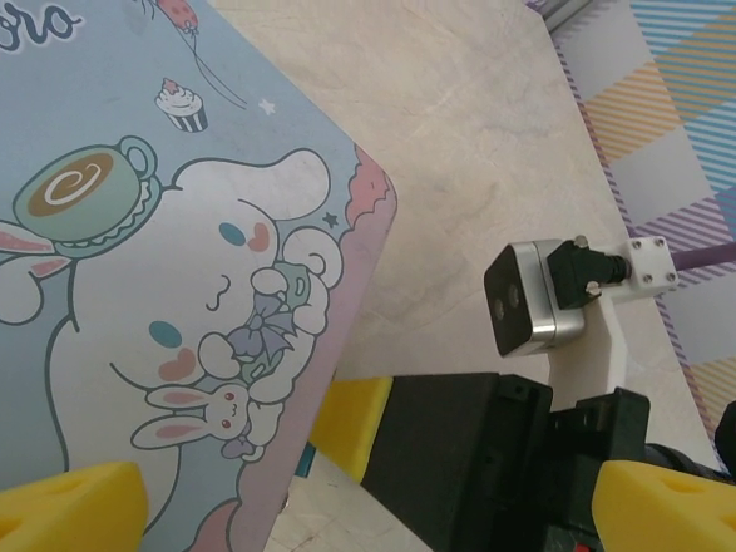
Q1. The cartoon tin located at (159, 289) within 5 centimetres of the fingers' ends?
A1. No

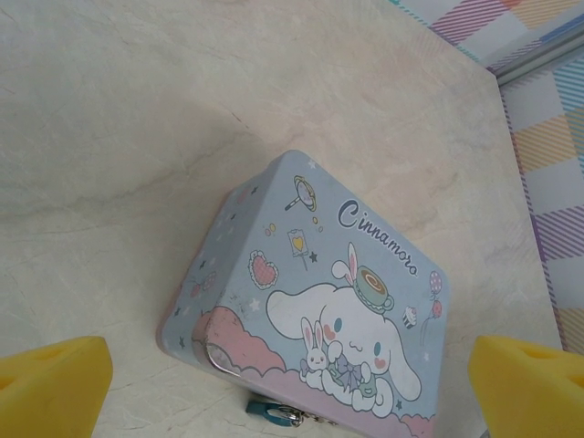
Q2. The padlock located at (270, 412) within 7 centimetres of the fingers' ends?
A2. No

